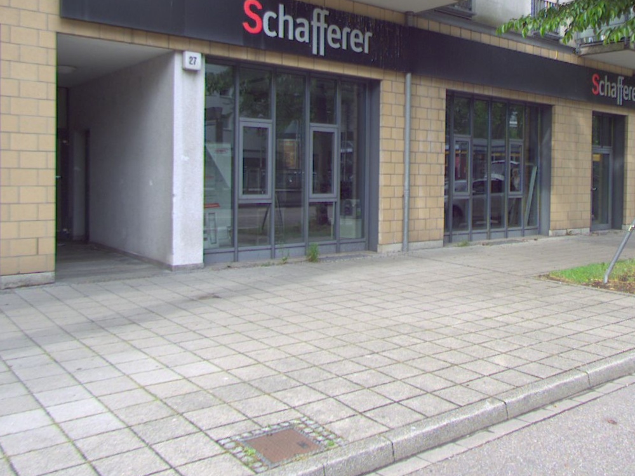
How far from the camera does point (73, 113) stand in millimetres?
12768

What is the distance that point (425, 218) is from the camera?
38.4ft

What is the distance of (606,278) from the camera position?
8.48m

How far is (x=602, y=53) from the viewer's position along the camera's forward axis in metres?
14.2

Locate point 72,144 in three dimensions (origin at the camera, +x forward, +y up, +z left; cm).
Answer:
(1287, 181, 482)

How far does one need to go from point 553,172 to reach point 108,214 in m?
9.52

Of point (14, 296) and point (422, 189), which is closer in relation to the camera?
point (14, 296)

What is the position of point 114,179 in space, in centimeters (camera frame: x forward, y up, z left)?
(1092, 96, 339)

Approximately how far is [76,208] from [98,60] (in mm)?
4028

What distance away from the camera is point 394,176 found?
11.2 metres

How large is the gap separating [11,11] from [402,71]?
6.23 meters

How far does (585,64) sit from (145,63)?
10.1m

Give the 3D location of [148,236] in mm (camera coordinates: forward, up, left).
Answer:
(9805, 38, 2531)

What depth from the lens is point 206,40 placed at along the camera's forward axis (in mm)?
8870

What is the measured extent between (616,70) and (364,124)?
8188 millimetres

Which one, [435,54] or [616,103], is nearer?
[435,54]

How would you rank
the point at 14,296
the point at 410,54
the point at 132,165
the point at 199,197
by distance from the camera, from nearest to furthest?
1. the point at 14,296
2. the point at 199,197
3. the point at 132,165
4. the point at 410,54

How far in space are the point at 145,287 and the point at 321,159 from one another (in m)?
13.3

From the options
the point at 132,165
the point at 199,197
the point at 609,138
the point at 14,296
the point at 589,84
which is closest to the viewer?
the point at 14,296

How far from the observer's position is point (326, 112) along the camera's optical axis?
20.6 m

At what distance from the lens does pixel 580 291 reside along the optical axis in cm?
771

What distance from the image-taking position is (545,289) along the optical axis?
7.79m
